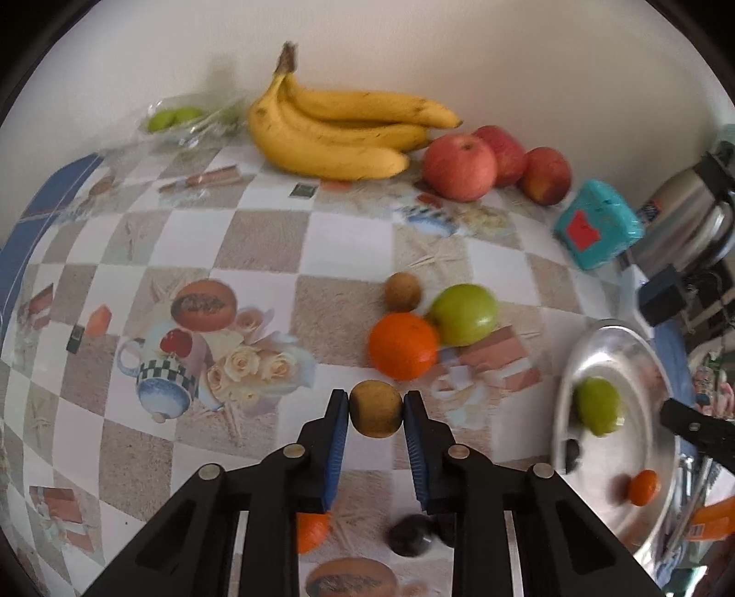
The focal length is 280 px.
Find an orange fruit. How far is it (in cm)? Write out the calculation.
Pixel: (402, 345)
Opposite edges: (371, 330), (435, 362)
Size in pixels = sqrt((435 - 371)^2 + (362 - 330)^2) = 72 px
True size ≈ 3.9 cm
Distance = focal length * true size / size in pixels = 280 * 3.9 / 72 = 15.2 cm
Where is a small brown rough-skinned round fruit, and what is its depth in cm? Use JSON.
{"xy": [376, 405], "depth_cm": 11.0}
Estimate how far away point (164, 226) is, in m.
0.19
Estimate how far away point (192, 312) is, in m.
0.16
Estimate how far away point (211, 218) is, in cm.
19.6
